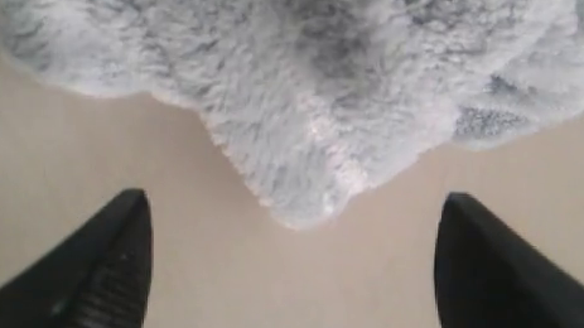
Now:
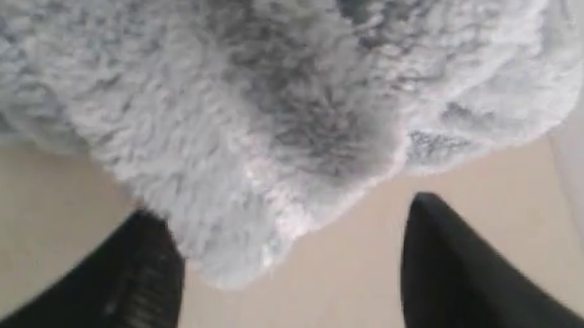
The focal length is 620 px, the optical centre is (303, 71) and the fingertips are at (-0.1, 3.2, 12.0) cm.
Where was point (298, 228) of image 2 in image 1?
[355, 184]
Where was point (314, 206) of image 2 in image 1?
[368, 164]
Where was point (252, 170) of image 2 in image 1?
[317, 127]
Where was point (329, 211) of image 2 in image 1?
[382, 171]
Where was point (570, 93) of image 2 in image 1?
out of view
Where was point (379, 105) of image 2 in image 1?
[428, 74]
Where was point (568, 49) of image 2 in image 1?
out of view
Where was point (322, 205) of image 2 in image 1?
[375, 163]
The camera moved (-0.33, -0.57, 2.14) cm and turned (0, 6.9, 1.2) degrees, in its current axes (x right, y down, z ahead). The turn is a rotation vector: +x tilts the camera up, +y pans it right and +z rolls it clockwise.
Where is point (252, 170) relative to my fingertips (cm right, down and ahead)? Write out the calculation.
In image 1: (317, 127)
Lens distortion: small
Without the rotation = (317, 127) rotated by (0, -6.9, -1.2) degrees = (243, 128)
Shift in y = 128 - 170 = -42 px
Pixels from centre = 128 - 71 = 57 px
Depth = (focal length * move down - pixels from centre * move ahead) / shift = (620 * (-0.57) - 57 * 2.14) / (-42) = (-353.4 - 121.98) / (-42) = -475.38 / (-42) = 11.3 cm
Right of the camera = (x - centre x) * depth / focal length = (252 - 303) * 11.3 / 620 = -0.9 cm
Down from the camera = (y - centre y) * depth / focal length = (170 - 71) * 11.3 / 620 = 1.8 cm
Offset = (right, down, depth) - fingertips = (-0.9, 1.8, 11.3) - (-0.1, 3.2, 12.0) = (-0.8, -1.4, -0.7) cm
If I closed now, would that point be between the fingertips? maybe
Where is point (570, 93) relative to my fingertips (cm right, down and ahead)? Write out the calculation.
In image 1: out of view, so can't triangulate
Depth: about 13.1 cm
Right of the camera = (x - centre x) * depth / focal length = (570 - 303) * 13.1 / 620 = 5.6 cm
Down from the camera = (y - centre y) * depth / focal length = (93 - 71) * 13.1 / 620 = 0.5 cm
Offset = (right, down, depth) - fingertips = (5.6, 0.5, 13.1) - (-0.1, 3.2, 12.0) = (5.7, -2.7, 1.1) cm
If I closed now, would that point be between the fingertips? no
